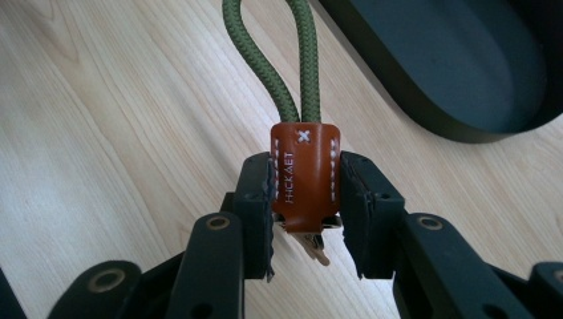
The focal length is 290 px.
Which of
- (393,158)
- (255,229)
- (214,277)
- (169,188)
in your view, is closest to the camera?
(214,277)

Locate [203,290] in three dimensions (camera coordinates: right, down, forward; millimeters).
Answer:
(-14, 23, 51)

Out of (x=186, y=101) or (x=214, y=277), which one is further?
(x=186, y=101)

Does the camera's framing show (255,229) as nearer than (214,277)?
No

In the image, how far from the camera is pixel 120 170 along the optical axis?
7.64 inches

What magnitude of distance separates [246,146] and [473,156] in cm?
17.5

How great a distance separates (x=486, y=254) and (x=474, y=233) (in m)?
0.017

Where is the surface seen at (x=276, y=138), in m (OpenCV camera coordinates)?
(-0.001, -0.007, 0.098)

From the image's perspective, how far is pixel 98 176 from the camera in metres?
0.192

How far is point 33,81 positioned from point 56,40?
3.4 cm

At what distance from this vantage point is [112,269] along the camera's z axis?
0.058 m

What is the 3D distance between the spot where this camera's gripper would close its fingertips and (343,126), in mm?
115

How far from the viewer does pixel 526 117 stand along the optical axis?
0.232 metres

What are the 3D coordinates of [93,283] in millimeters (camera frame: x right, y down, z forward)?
(-36, 24, 54)

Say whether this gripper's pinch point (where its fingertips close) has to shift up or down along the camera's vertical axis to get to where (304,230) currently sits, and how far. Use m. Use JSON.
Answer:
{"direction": "down", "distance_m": 0.017}

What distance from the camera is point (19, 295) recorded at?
174mm

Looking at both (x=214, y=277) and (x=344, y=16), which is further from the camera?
(x=344, y=16)

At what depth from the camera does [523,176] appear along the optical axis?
22.3cm

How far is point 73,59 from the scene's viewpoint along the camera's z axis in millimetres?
207

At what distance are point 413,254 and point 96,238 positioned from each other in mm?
193

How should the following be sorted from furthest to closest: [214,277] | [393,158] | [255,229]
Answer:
[393,158], [255,229], [214,277]

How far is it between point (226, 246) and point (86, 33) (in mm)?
228

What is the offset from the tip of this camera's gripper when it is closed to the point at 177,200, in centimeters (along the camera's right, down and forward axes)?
(-7.9, 2.1, 8.2)

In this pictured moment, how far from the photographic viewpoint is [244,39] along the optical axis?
0.343ft

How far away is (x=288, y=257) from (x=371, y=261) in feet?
0.404

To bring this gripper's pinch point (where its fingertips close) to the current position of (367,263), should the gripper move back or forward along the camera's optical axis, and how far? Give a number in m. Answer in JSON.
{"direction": "back", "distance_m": 0.034}

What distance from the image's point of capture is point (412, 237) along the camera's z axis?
6.6cm
